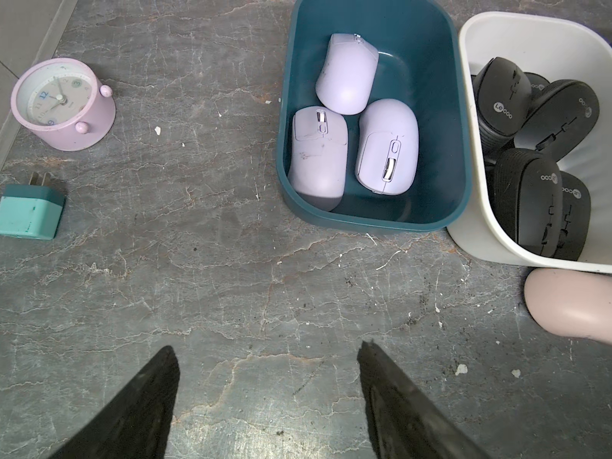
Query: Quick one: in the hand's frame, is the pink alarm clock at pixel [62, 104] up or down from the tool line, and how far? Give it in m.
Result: 0.067 up
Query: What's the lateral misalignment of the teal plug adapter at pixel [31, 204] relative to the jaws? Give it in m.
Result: 0.219 left
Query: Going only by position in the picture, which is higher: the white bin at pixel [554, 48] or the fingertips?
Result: the white bin at pixel [554, 48]
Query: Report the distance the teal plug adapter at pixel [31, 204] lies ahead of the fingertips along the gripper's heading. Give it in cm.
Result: 15.5
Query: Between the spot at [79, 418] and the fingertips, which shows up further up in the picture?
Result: the fingertips
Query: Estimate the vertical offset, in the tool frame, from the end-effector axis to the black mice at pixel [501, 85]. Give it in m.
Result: 0.084 up
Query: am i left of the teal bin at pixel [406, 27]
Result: yes
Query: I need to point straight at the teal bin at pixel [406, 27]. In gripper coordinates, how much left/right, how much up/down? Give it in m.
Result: 0.154 right; 0.137 up
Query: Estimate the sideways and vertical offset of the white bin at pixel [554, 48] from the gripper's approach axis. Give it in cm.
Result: 31.5 right; 11.7 up
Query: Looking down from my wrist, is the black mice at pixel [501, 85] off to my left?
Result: no
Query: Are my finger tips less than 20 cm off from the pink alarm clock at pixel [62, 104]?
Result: no
